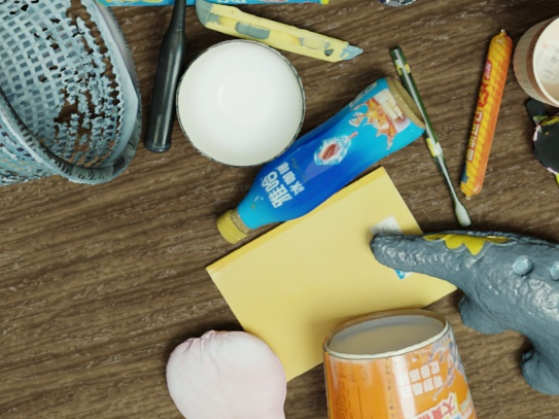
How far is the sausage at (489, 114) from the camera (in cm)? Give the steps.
Edge pixels: (503, 30), (470, 198)
Physical span parallel to the image plane ~ 16.1 cm
Span in the image = sqrt((503 - 470)**2 + (198 - 30)**2) = 171 px
Focal length ~ 940 px
Distance = focal length * physical span / span in the image = 940 * 16.1 / 171 = 88.5 cm
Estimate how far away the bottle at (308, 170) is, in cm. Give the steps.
Edge pixels: (225, 238), (411, 98)
Physical span parallel to the image plane ~ 21.9 cm
Span in the image = sqrt((411 - 225)**2 + (238 - 98)**2) = 233 px
Distance = focal length * physical span / span in the image = 940 * 21.9 / 233 = 88.4 cm
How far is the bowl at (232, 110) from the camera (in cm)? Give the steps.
Edge pixels: (176, 102), (304, 102)
Physical span parallel to the image plane ~ 11.9 cm
Span in the image = 304 - 176 = 128 px
Distance = focal length * physical span / span in the image = 940 * 11.9 / 128 = 87.4 cm
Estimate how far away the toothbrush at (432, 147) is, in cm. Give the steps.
Edge pixels: (393, 47), (466, 227)
Physical span parallel to the image plane ~ 18.5 cm
Span in the image = sqrt((466 - 393)**2 + (227 - 47)**2) = 194 px
Distance = focal length * physical span / span in the image = 940 * 18.5 / 194 = 89.6 cm
